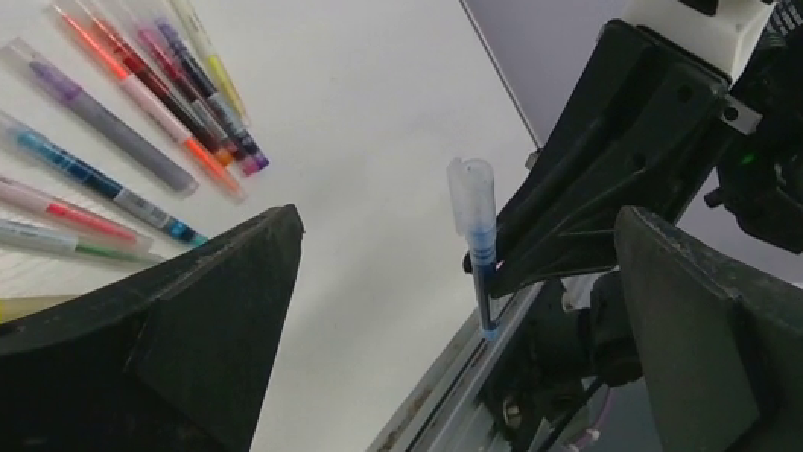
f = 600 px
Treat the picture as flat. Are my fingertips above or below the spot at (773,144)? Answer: below
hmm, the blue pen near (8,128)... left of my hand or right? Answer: left
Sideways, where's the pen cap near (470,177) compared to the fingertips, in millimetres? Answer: 3 right
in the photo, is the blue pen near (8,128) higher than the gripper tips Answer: yes
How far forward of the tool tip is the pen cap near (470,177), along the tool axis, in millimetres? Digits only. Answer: 28
